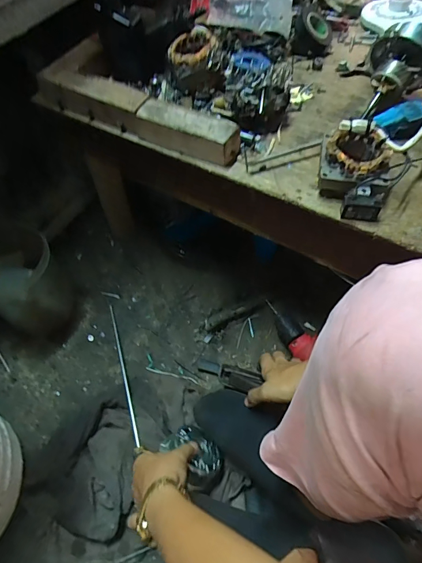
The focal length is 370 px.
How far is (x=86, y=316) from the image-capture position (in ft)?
2.33

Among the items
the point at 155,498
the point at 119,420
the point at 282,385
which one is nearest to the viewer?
the point at 155,498

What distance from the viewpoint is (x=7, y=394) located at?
63.1 centimetres

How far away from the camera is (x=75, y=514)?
1.711ft

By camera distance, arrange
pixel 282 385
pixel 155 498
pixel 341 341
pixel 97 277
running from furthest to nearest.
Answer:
pixel 97 277, pixel 282 385, pixel 155 498, pixel 341 341

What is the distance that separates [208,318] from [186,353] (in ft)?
0.25

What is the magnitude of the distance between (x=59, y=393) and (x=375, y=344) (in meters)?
0.59

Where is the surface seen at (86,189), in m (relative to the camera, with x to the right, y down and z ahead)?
(-0.271, -0.200, 0.801)

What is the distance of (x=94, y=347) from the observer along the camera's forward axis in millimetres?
676

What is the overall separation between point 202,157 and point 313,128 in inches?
6.09

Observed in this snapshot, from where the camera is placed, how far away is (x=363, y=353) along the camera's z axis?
0.559 ft

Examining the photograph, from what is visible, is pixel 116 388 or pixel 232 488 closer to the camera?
pixel 232 488

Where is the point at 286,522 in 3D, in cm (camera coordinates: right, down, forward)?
(9.9, 31.5, 48.1)

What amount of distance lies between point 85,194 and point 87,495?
57.4 centimetres

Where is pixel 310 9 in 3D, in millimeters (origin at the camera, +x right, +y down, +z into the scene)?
(146, -399, 540)

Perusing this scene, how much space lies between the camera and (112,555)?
507 millimetres

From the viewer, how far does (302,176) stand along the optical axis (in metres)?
0.43

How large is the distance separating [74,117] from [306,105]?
0.31m

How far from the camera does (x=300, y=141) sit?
0.46 meters

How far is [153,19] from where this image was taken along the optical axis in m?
0.57

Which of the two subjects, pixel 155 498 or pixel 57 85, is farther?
pixel 57 85

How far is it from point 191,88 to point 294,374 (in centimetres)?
40.0

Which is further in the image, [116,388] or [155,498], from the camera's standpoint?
[116,388]
